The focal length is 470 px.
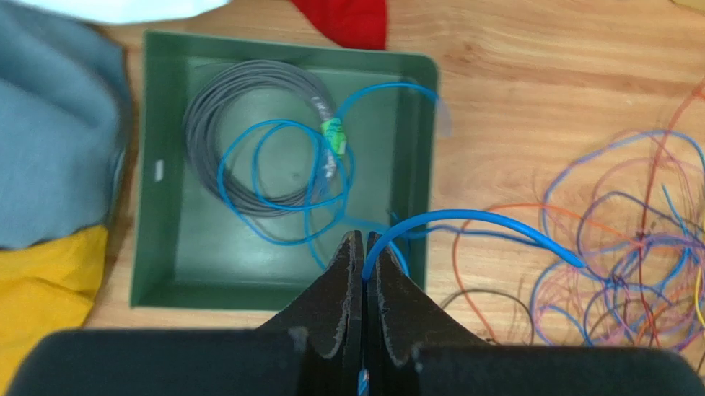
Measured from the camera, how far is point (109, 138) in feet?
1.041

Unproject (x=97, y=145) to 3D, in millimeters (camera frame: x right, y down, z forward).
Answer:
(-167, -35, 310)

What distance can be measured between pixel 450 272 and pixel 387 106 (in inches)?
5.72

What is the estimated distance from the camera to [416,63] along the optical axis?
0.336 meters

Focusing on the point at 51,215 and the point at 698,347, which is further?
the point at 698,347

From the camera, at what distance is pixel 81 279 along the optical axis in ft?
1.111

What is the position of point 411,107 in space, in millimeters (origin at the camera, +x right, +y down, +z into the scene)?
(48, -73, 377)

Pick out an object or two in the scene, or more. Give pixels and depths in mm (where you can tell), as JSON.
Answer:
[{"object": "blue cable", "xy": [463, 214]}, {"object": "green tray", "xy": [185, 247], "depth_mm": 375}, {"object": "grey coil", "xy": [200, 138], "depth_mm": 359}]

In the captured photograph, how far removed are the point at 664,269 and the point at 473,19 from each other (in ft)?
0.881

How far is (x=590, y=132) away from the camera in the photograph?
0.385 m

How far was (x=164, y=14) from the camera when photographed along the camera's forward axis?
1.006 ft

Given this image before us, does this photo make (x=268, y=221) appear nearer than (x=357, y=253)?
No

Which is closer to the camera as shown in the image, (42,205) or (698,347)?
(42,205)

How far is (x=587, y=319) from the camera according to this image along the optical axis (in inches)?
15.43

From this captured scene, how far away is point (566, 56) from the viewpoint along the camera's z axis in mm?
382

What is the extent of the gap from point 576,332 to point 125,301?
0.371 m

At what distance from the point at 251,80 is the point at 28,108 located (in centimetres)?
14.5

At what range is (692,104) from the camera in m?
0.388
